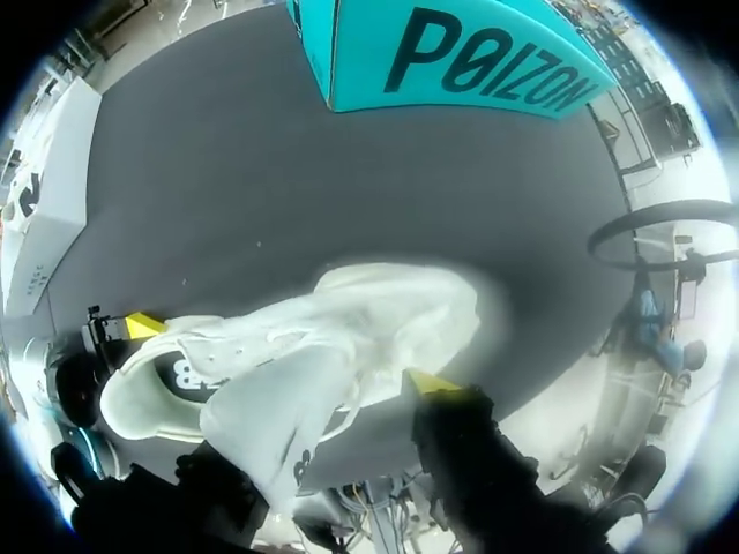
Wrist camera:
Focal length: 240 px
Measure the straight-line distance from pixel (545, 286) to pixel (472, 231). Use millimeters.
132
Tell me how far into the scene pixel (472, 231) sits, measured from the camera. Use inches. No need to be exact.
9
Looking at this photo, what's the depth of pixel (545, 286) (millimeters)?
239
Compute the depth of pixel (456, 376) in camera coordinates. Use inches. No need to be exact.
9
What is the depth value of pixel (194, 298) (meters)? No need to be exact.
0.19
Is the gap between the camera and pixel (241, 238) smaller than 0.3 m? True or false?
true
